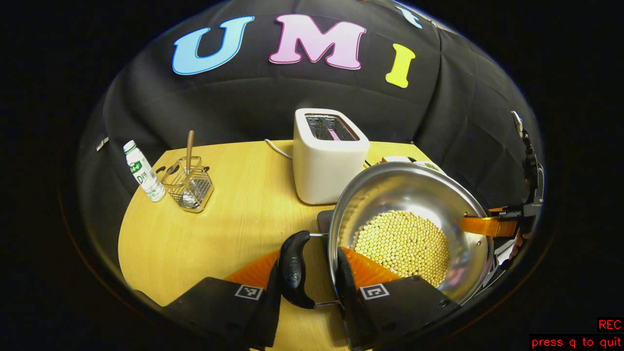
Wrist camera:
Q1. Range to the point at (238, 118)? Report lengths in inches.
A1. 21.3 in

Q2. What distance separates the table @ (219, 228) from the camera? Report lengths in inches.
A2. 10.6 in

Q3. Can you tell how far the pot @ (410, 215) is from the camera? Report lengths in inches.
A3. 8.6 in

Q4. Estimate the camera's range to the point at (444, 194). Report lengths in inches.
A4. 8.2 in

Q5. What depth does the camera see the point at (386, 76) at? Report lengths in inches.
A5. 20.2 in

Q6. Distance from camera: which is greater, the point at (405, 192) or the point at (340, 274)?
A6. The point at (405, 192)

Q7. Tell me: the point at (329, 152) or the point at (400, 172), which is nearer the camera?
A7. The point at (400, 172)

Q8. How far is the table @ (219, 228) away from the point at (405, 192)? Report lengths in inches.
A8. 14.1 in

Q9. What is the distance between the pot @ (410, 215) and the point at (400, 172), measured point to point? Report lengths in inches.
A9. 3.3 in

